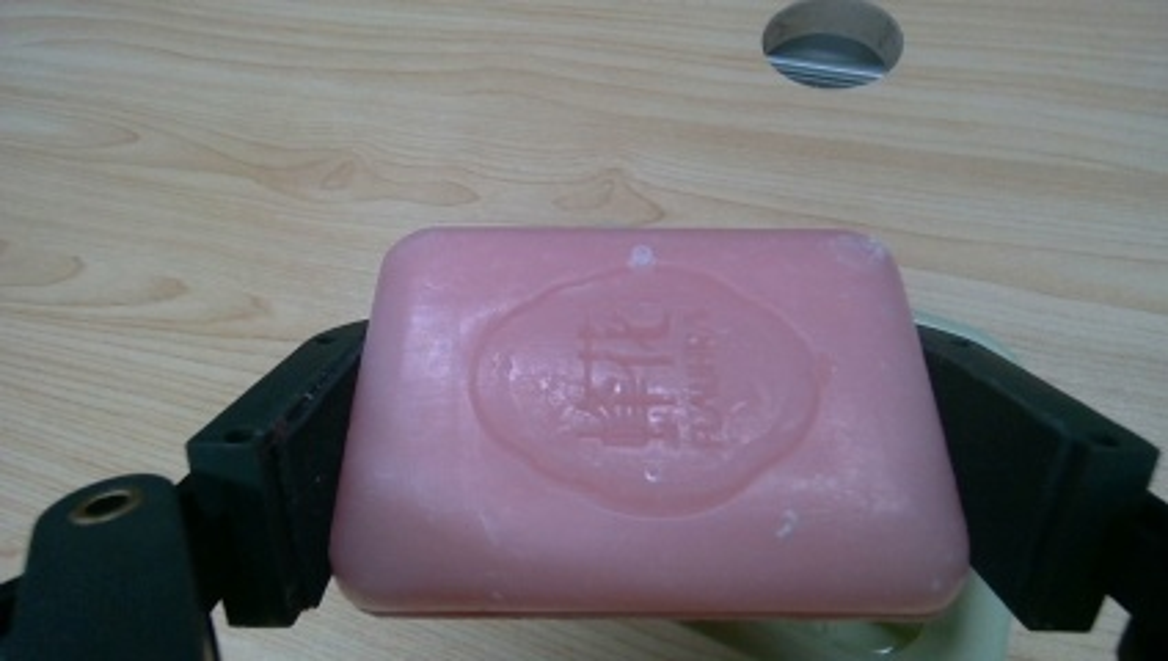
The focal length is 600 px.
Question: What width must the gripper clear to close on the pink soap at pixel column 648, row 420? Answer in a sentence.
Answer: The pink soap at pixel column 648, row 420 has a width of 2 inches.

Question: The pink soap at pixel column 648, row 420 — real length? Answer in a sentence.
Answer: The true length of the pink soap at pixel column 648, row 420, not its pixel size, is 3 inches.

